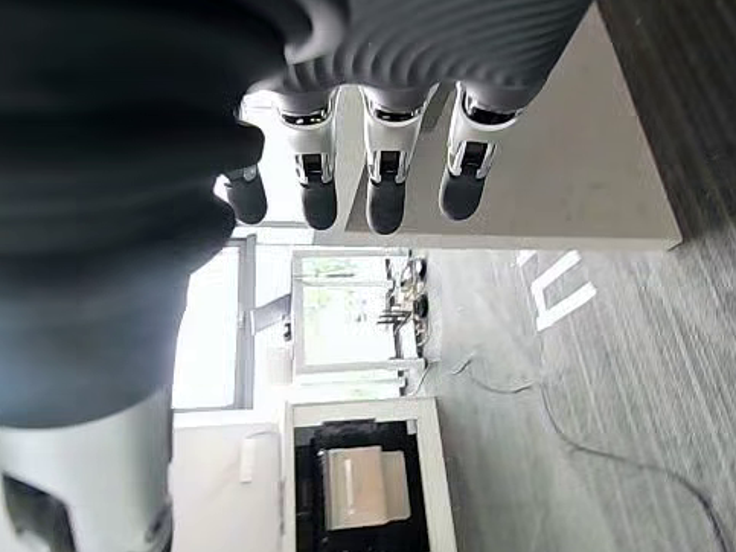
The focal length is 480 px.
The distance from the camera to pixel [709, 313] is 0.99 m.
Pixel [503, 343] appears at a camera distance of 1.76 m.
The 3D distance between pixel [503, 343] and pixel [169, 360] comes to 1.79 m.
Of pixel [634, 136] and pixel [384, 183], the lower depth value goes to pixel [384, 183].
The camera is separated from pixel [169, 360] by 0.06 m.
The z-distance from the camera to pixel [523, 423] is 1.67 m.
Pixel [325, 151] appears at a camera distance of 0.15 m.
